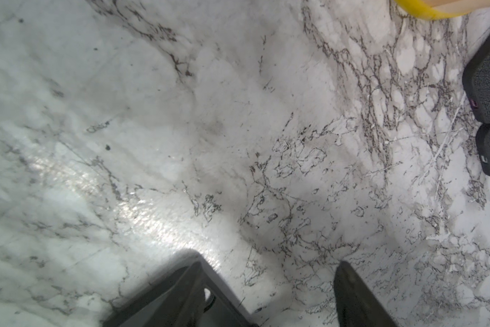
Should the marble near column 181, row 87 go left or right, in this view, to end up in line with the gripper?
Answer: right
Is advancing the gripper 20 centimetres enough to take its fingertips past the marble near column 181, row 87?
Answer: yes
